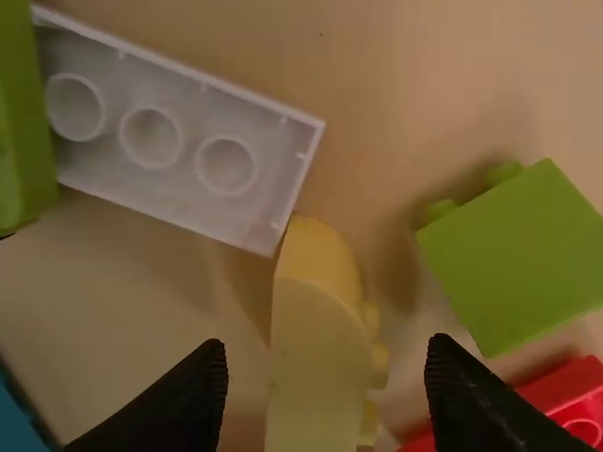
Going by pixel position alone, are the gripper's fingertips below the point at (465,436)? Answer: No.
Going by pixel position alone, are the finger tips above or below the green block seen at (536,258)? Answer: Below.
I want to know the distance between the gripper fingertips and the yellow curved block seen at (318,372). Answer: Roughly 2.0 centimetres.
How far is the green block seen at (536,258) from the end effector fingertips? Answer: Roughly 5.2 centimetres.
